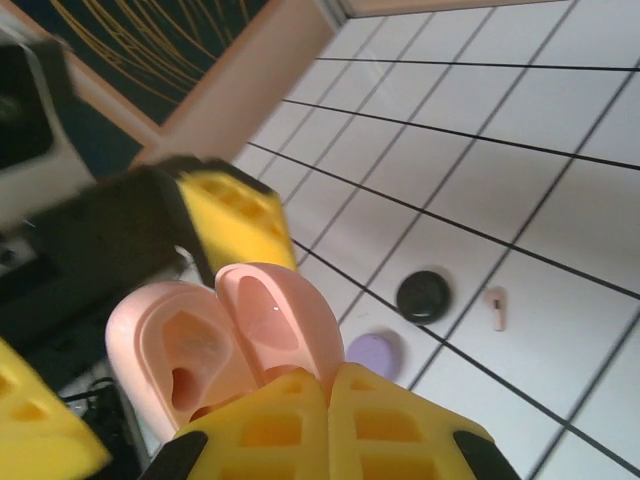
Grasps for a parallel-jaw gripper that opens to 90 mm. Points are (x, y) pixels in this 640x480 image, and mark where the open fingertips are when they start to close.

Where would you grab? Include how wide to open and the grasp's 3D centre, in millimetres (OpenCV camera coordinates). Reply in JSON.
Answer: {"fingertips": [[396, 326], [455, 274]], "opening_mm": 70, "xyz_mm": [94, 50, 351]}

